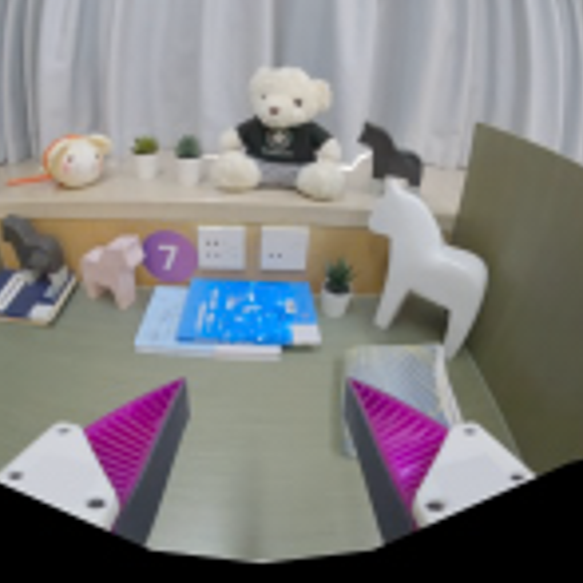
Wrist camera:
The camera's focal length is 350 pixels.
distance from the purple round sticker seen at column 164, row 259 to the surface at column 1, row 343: 39 cm
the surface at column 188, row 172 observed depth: 65 cm
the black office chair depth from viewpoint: not in view
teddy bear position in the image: column 291, row 124
